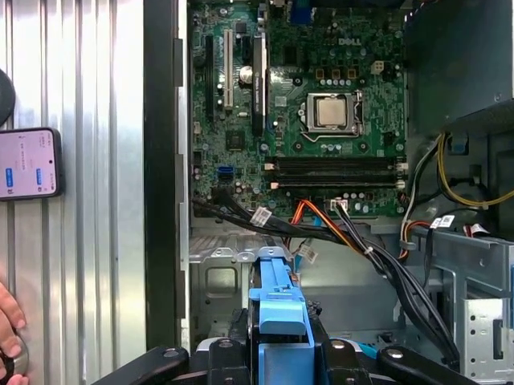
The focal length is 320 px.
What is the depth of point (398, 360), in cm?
10.1
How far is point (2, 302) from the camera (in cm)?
35.1
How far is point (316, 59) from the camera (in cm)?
36.2
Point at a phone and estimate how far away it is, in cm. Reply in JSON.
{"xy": [30, 176], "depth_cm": 35.4}
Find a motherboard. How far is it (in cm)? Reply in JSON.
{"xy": [299, 91], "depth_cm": 36.1}
